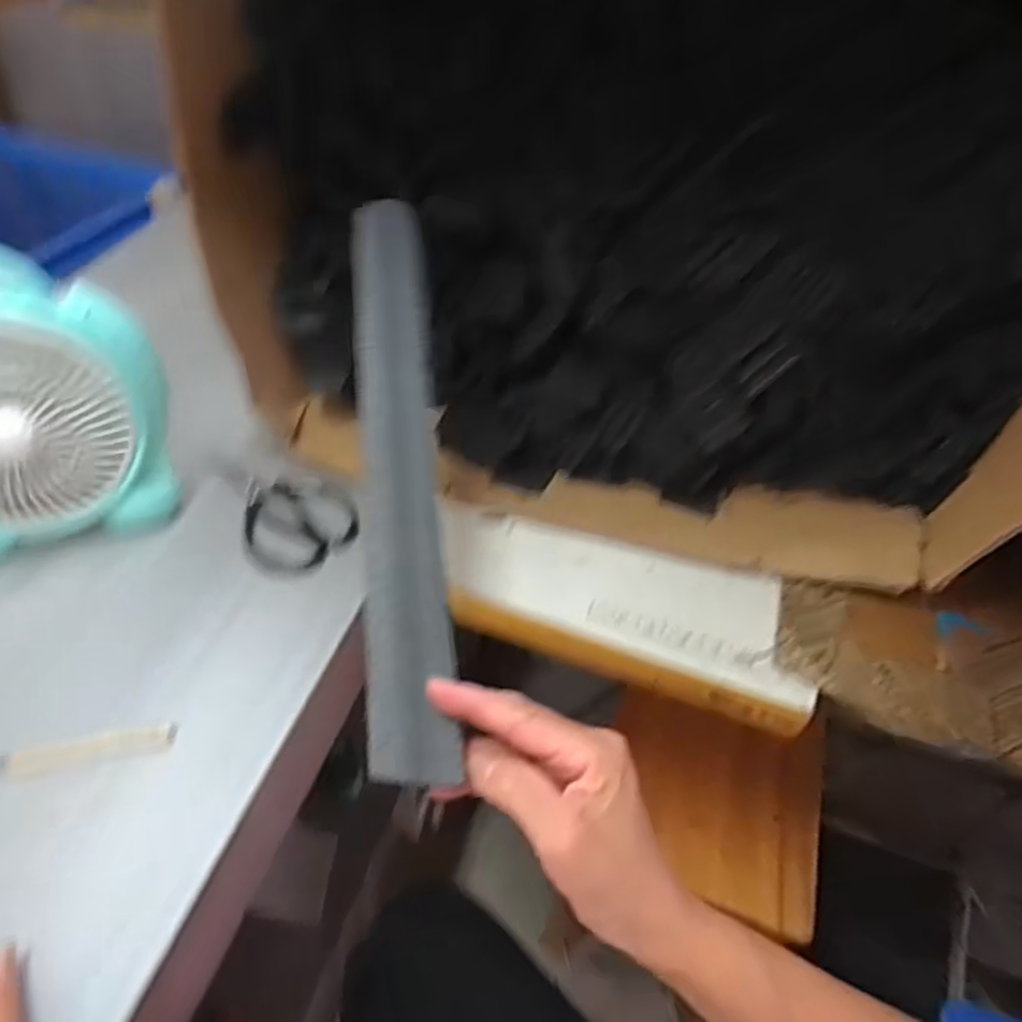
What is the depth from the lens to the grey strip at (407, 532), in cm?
44.5
